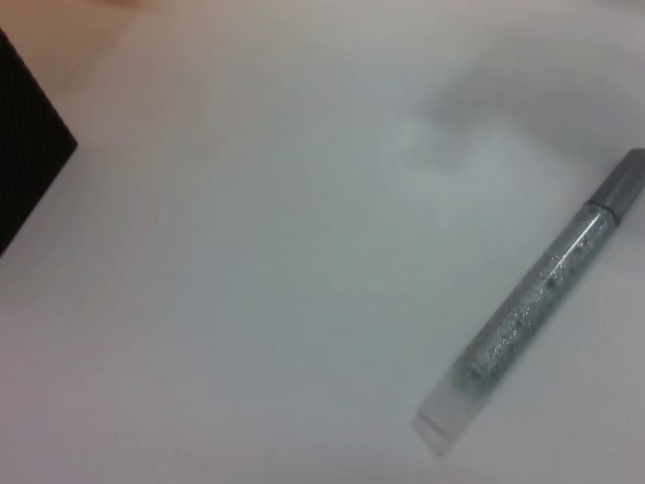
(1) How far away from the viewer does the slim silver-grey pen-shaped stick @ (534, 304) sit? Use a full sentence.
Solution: From the look of it, the slim silver-grey pen-shaped stick @ (534, 304) is 20.8 centimeters from the camera.
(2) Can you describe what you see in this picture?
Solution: A slim, glittery silver-grey tube with a grey cap lies on a plain whitish surface, with part of a black object at the left edge.
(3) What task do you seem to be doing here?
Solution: Possibly picking up the glittery tube
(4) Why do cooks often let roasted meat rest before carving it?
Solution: Resting helps the meat keep more of its juices when it is cut.
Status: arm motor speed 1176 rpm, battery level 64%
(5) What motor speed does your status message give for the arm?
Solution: 1176 rpm
